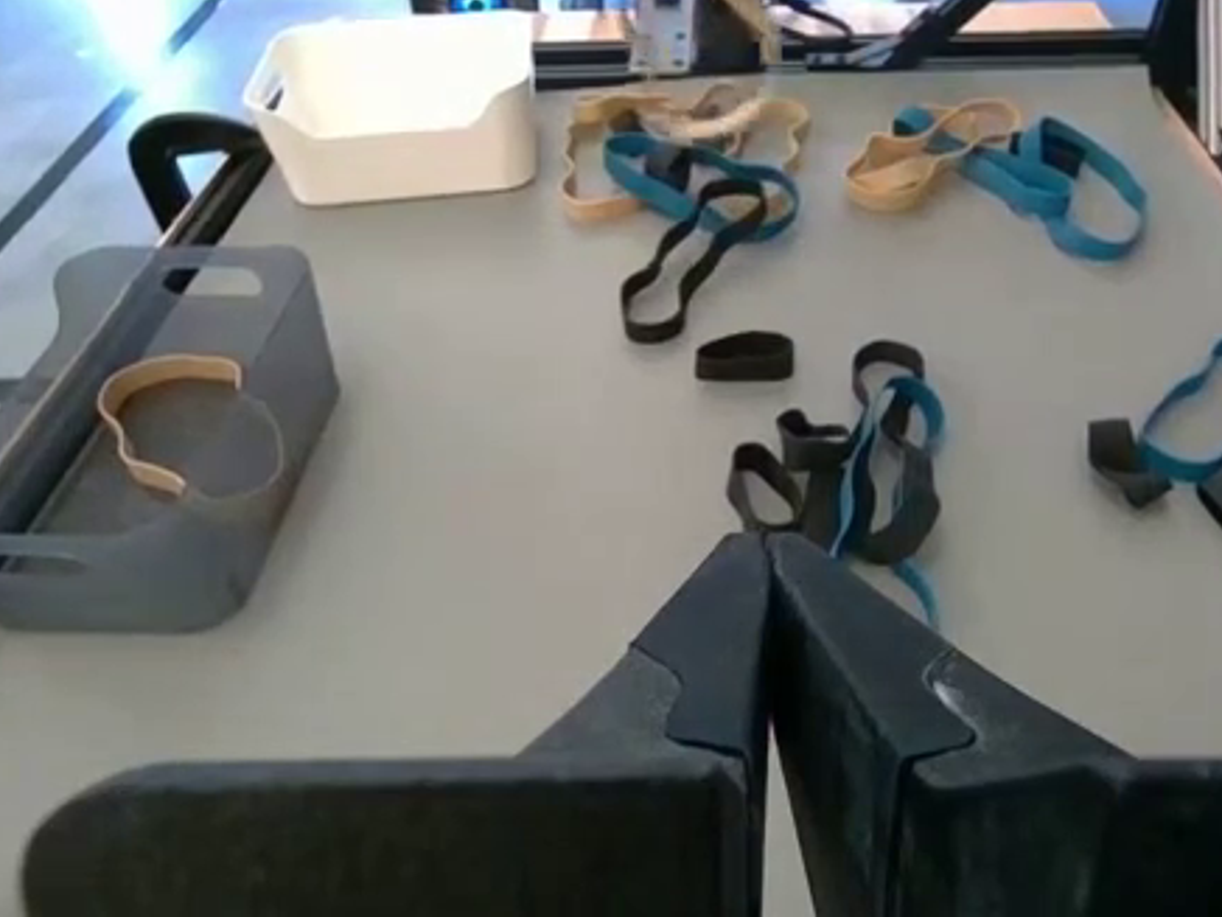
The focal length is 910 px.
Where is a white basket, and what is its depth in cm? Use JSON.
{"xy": [385, 99], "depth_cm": 73.7}
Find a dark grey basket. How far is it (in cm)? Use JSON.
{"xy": [68, 551], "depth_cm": 35.4}
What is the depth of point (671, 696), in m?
0.067
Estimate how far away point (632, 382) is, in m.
0.509
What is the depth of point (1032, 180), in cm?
61.6
